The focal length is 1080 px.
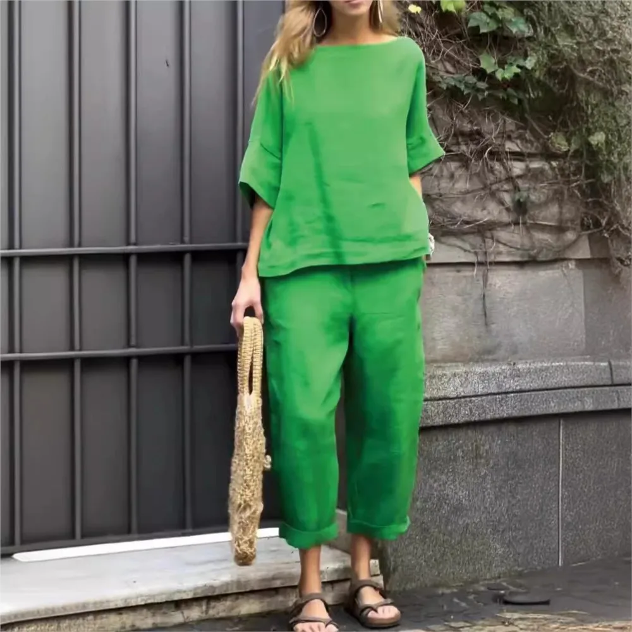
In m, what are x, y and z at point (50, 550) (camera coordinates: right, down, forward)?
(-0.96, 0.85, 3.92)

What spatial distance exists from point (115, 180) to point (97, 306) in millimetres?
470

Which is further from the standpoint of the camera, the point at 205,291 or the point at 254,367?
the point at 205,291

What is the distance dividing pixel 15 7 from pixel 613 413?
2757 mm

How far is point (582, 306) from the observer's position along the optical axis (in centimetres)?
447

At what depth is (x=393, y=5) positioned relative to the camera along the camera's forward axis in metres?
3.53

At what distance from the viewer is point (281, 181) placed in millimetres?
3316

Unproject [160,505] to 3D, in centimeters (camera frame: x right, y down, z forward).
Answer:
(-59, 72, 411)

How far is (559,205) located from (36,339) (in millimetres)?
2121

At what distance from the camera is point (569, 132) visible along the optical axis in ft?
14.3

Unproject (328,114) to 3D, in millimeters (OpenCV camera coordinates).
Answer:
(39, -608, 3275)

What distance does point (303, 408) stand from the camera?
325cm

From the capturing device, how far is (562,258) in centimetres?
442

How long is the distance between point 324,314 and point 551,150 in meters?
1.54

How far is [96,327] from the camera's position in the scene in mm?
4004

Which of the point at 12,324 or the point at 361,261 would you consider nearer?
the point at 361,261

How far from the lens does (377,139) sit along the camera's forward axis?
10.8 ft

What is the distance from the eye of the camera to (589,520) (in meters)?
4.33

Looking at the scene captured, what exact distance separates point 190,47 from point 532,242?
1539 mm

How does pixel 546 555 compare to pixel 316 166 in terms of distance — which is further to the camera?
pixel 546 555

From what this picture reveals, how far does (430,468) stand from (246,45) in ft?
5.71
